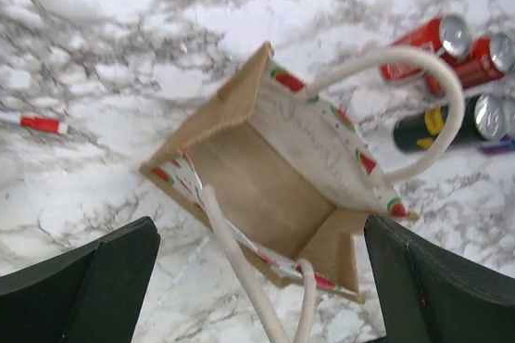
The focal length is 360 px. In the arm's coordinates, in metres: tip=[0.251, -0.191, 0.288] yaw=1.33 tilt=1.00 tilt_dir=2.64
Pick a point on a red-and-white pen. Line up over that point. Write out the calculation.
Red-and-white pen: pixel (40, 123)
Where the gripper would land: (211, 218)
Gap right in the picture: about -0.135 m
Gap up in the picture: about 0.089 m
Picture right, in the arm's axes = (cos(yaw), sin(yaw)) = (cos(1.33), sin(1.33)) = (0.238, 0.971)
Picture up, in the arm's axes = (-sin(yaw), cos(yaw)) = (-0.971, 0.238)
Move = gap right * picture right + gap up * picture up = -0.135 * (0.238, 0.971) + 0.089 * (-0.971, 0.238) = (-0.119, -0.110) m
Target = tip + move = (0.251, -0.191) + (-0.119, -0.110) = (0.132, -0.301) m
Distance to move = sqrt((-0.119)^2 + (-0.110)^2) = 0.162 m
Already lined up (within 0.02 m)? 0.162 >= 0.02, so no
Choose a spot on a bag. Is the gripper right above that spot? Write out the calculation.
Bag: pixel (295, 176)
Where the gripper would land: (211, 218)
Gap right in the picture: about 0.145 m
Gap up in the picture: about 0.046 m
Picture right, in the arm's axes = (cos(yaw), sin(yaw)) = (cos(1.33), sin(1.33)) = (0.238, 0.971)
Picture up, in the arm's axes = (-sin(yaw), cos(yaw)) = (-0.971, 0.238)
Move = gap right * picture right + gap up * picture up = 0.145 * (0.238, 0.971) + 0.046 * (-0.971, 0.238) = (-0.010, 0.152) m
Target = tip + move = (0.251, -0.191) + (-0.010, 0.152) = (0.241, -0.039) m
Distance to move = sqrt((-0.010)^2 + 0.152^2) = 0.152 m
Lined up (within 0.02 m)? 0.152 >= 0.02, so no
